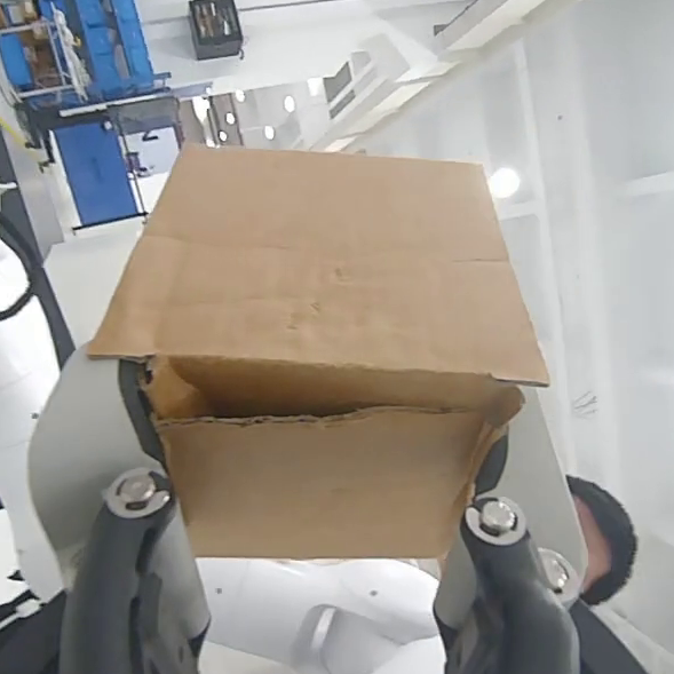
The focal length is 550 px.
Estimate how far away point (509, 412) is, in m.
0.10
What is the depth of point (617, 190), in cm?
566.6
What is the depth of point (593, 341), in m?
6.41
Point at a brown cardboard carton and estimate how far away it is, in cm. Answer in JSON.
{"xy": [333, 328], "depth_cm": 10.4}
